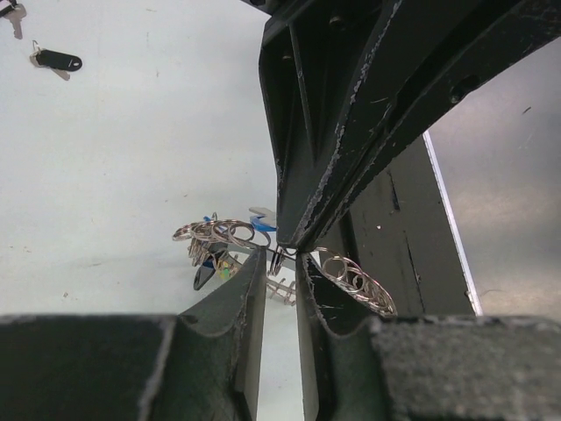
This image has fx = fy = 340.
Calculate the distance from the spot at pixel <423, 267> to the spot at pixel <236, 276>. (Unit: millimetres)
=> 323 mm
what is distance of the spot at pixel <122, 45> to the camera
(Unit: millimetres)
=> 427 mm
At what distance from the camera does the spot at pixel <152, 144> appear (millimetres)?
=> 387 mm
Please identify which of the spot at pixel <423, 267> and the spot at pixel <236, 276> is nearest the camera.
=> the spot at pixel <236, 276>
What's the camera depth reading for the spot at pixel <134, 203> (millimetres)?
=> 362 mm
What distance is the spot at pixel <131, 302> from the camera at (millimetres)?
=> 329 mm
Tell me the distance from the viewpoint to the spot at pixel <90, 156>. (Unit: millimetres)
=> 372 mm
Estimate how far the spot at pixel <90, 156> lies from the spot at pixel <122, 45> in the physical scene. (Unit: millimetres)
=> 159 mm
